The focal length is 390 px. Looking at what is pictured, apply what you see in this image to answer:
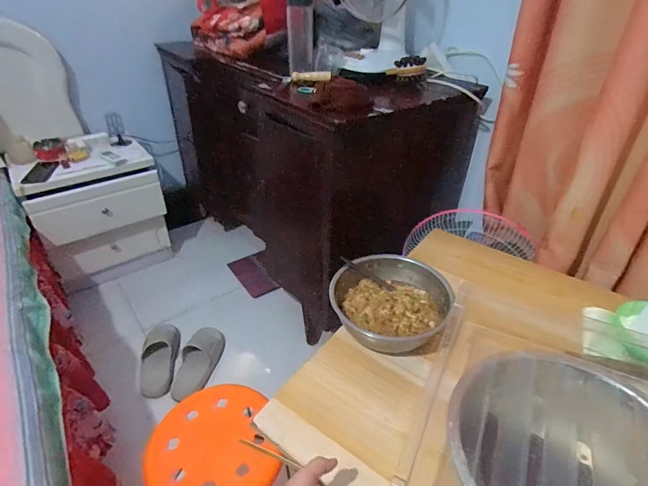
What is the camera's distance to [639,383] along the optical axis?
1.719ft

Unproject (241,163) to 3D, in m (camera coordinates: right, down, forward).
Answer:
(-0.333, -0.322, 1.570)

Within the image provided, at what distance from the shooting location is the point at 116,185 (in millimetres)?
1435

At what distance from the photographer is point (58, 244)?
4.494 feet

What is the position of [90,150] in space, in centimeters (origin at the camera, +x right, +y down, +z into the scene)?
(-89.3, -35.2, 148.1)

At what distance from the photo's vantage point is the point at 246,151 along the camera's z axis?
1487mm

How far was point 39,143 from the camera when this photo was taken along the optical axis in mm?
1419

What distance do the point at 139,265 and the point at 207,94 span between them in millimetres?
771

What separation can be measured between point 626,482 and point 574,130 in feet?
2.40

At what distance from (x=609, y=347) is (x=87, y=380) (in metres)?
1.15

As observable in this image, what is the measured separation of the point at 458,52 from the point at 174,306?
1.49 meters

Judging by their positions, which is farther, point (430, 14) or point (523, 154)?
point (430, 14)

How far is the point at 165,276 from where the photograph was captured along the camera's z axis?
1.74 metres

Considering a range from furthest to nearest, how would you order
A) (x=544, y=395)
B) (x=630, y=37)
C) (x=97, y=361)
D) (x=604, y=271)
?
(x=97, y=361) → (x=604, y=271) → (x=630, y=37) → (x=544, y=395)

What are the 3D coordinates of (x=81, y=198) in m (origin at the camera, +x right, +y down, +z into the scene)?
(-0.857, -0.157, 1.369)

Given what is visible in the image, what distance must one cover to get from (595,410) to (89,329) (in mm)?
1342

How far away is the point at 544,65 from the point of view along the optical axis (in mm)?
934

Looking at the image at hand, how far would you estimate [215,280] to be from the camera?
72.54 inches

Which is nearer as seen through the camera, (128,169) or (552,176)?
(552,176)

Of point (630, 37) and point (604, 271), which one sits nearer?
point (630, 37)

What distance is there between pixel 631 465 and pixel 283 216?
1103 mm

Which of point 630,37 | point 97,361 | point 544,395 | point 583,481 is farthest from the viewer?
point 97,361

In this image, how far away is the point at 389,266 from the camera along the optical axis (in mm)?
835
